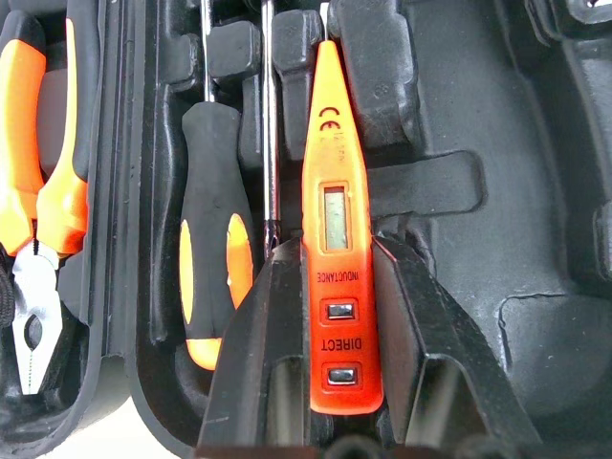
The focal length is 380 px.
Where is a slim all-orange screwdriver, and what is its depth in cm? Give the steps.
Location: (336, 238)
Edges: (330, 41), (347, 414)
Span in pixels = √((347 - 330)² + (414 - 41)²) = 373 px
Physical span ≈ 9.5 cm
Depth = focal length · physical span / span in pixels = 380 · 9.5 / 373 = 9.7 cm
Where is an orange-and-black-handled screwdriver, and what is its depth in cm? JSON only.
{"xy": [207, 249], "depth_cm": 10.0}
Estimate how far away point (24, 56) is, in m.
0.136
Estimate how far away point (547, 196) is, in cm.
9.9
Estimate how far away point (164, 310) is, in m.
0.105
